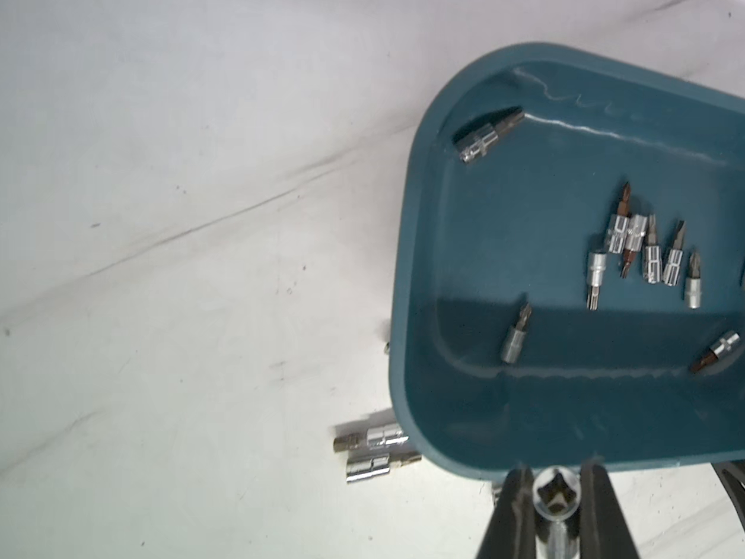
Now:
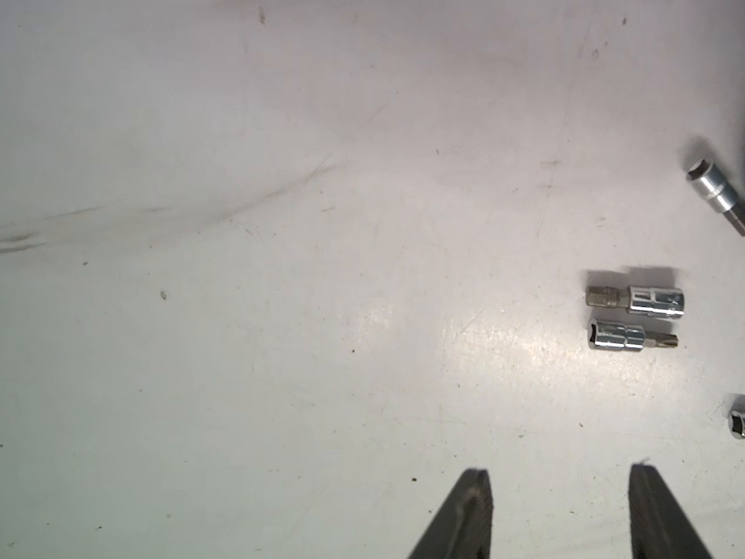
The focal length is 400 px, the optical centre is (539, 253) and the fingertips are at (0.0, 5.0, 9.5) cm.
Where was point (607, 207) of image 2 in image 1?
[334, 380]
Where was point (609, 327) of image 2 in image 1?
[358, 462]
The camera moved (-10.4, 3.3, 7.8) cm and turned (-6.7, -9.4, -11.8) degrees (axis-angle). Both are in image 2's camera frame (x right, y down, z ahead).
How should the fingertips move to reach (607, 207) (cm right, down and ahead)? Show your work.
Same point in image 1: (334, 380)
Lens distortion: small
With the camera's turn undone = (334, 380) rotated by (6.7, 9.4, 11.8) degrees = (400, 290)
Parallax in x = 400 - 607 = -207 px
Pixels from centre = 400 - 539 = -139 px
Depth = (focal length × move right - pixels from centre × move ahead) / parallax = (400 × (-10.4) - (-139) × 7.8) / (-207) = (-4160 - (-1084.2)) / (-207) = -3075.8 / (-207) = 14.9 cm
Right of the camera = (x - centre x) × depth / focal length = (607 - 539) × 14.9 / 400 = 2.5 cm
Down from the camera = (y - centre y) × depth / focal length = (207 - 253) × 14.9 / 400 = -1.7 cm
Offset = (right, down, depth) - fingertips = (2.5, -1.7, 14.9) - (0.0, 5.0, 9.5) = (2.5, -6.7, 5.4) cm
Between the fingers? no
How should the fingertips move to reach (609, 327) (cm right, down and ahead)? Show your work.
Same point in image 1: (358, 462)
Lens distortion: small
With the camera's turn undone = (358, 462) rotated by (6.7, 9.4, 11.8) degrees = (409, 365)
Parallax in x = 409 - 609 = -200 px
Pixels from centre = 409 - 539 = -130 px
Depth = (focal length × move right - pixels from centre × move ahead) / parallax = (400 × (-10.4) - (-130) × 7.8) / (-200) = (-4160 - (-1014)) / (-200) = -3146 / (-200) = 15.7 cm
Right of the camera ≈ 2.8 cm
Down from the camera ≈ 2.7 cm
Offset = (right, down, depth) - fingertips = (2.8, 2.7, 15.7) - (0.0, 5.0, 9.5) = (2.8, -2.3, 6.2) cm
Between the fingers? no
